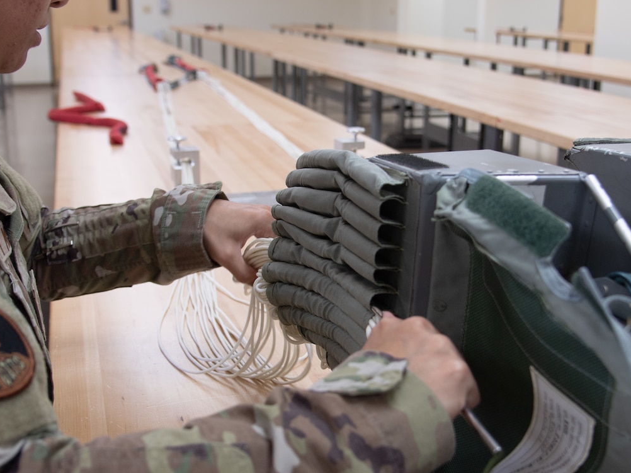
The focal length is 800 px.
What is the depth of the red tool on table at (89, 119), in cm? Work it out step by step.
Opposite edges: (49, 110), (123, 140)
Actual size: about 29.0 cm
Size in the image = sqrt((123 - 49)^2 + (140 - 110)^2) = 80 px
Distance = focal length * actual size / size in the image = 800 * 29.0 / 80 = 290.0 cm
